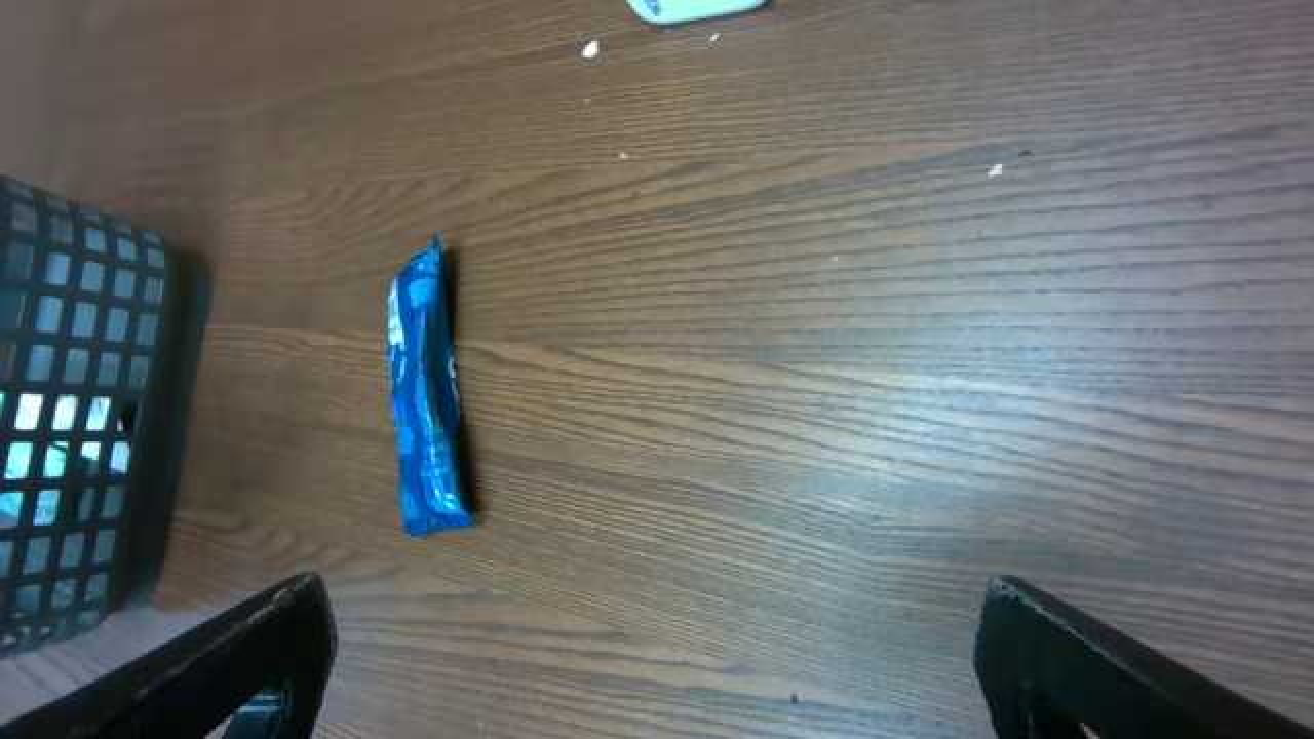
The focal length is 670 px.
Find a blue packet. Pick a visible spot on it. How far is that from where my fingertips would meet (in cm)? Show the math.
Where the fingertips would meet: at (649, 610), depth ≈ 9.5 cm
Blue packet: at (426, 399), depth ≈ 43.0 cm
Forward = object depth - fingertip depth = 43.0 - 9.5 = 33.5 cm
Right of the fingertips ≈ -14.5 cm
Down from the fingertips ≈ -1.4 cm
Straight-line distance = sqrt(forward^2 + right^2 + down^2) = sqrt(33.5^2 + (-14.5)^2 + (-1.4)^2) = 36.5 cm
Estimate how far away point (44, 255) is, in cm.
48.4
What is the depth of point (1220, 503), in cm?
27.5
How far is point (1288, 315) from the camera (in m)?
0.273
